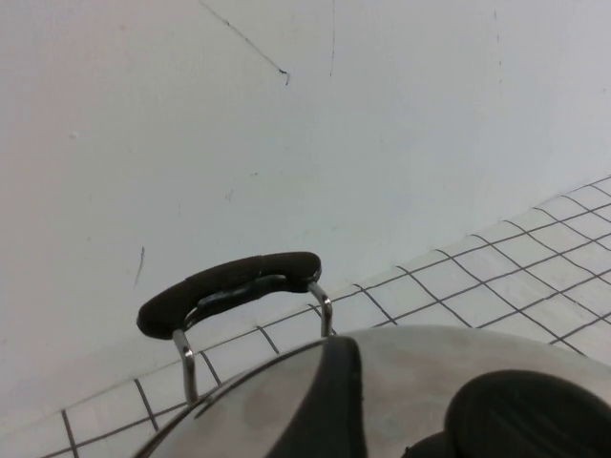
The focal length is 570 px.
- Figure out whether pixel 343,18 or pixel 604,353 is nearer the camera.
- Pixel 343,18
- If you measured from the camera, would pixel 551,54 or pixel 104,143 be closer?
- Pixel 104,143
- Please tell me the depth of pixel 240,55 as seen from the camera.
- 35.5 cm
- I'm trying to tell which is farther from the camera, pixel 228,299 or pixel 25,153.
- Pixel 25,153
